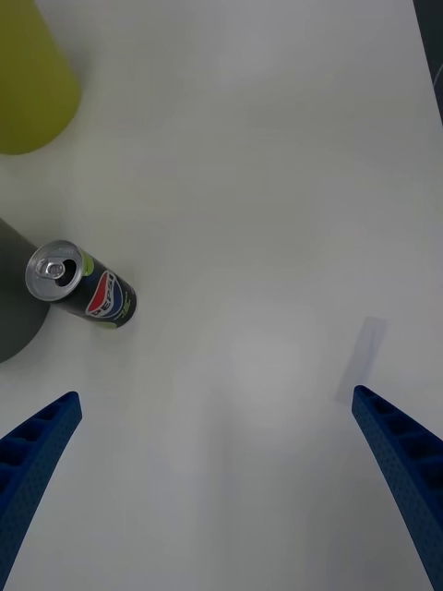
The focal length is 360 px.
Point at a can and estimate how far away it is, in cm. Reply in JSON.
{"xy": [62, 273], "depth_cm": 28.8}
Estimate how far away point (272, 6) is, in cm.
45.8
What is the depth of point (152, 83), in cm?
46.6
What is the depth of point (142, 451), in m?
0.333
